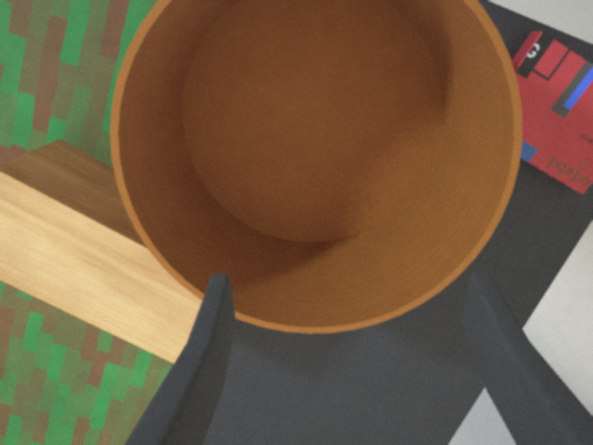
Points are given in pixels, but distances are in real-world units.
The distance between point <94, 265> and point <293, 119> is 0.160 m.
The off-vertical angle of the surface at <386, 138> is 90°.
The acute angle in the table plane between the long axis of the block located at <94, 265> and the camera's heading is 61°.
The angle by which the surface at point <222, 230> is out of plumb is 3°.
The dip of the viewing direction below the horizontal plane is 68°.
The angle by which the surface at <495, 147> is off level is 87°.
